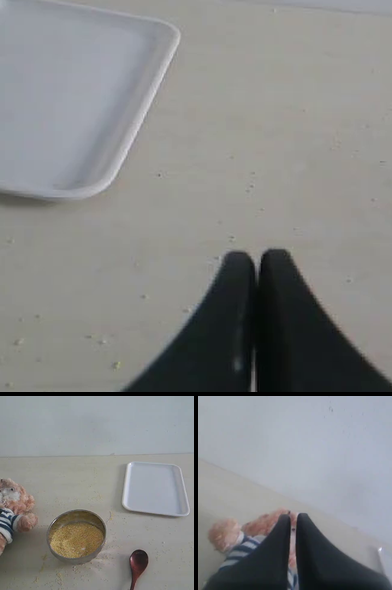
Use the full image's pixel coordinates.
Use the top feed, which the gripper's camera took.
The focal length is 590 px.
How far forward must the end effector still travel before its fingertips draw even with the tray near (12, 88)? 13.6 inches
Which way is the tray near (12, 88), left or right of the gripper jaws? left
